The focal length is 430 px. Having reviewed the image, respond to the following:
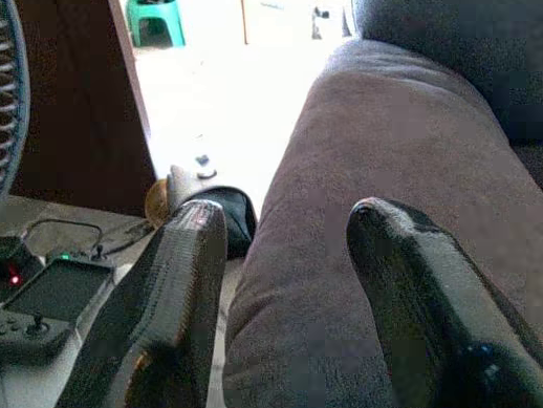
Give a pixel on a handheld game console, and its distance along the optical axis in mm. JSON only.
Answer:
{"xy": [39, 304], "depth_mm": 450}

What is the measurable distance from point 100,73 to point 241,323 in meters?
0.831

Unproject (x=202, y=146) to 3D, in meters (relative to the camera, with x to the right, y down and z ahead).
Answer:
(-0.164, -0.139, 1.004)

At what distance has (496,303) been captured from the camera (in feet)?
0.209

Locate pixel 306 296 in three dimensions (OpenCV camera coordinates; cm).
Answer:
(2.0, 5.3, 24.8)

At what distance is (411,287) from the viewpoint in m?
0.071

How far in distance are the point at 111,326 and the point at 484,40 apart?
2.086ft

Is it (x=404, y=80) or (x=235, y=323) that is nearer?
(x=235, y=323)

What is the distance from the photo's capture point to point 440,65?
1.911ft

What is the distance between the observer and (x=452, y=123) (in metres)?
0.411

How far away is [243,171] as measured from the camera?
923 millimetres

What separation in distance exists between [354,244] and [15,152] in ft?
0.787

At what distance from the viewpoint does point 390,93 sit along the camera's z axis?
0.457 meters

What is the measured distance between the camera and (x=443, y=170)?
33.2 cm

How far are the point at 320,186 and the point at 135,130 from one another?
763 mm

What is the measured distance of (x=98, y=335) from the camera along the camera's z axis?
0.062 metres

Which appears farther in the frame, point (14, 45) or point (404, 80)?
point (404, 80)

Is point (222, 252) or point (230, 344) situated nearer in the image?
point (222, 252)
